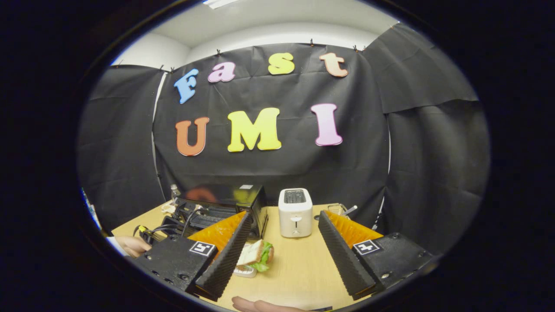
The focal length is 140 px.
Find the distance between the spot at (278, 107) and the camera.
33 in
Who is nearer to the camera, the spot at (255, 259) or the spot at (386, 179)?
the spot at (255, 259)
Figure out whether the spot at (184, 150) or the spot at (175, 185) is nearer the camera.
the spot at (175, 185)
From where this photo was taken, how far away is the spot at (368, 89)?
29 in
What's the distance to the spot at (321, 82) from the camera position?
31 in
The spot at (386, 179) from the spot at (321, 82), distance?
36 in
